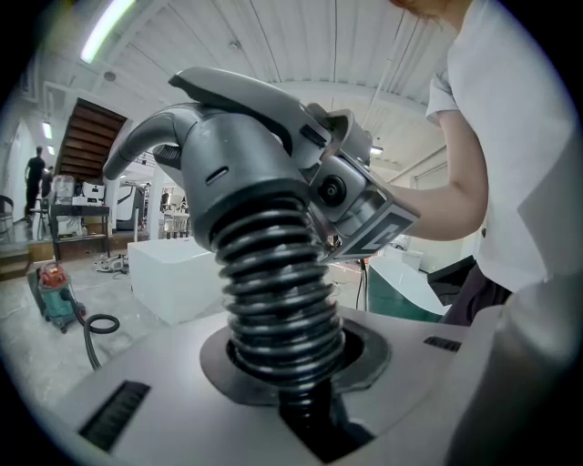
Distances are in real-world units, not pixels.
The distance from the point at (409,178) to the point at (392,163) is 0.59 m.
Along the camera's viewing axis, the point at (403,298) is 0.90 m out.
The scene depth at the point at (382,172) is 3.32 m.
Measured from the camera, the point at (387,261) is 1.72 m away.
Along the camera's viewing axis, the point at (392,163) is 2.82 m out.
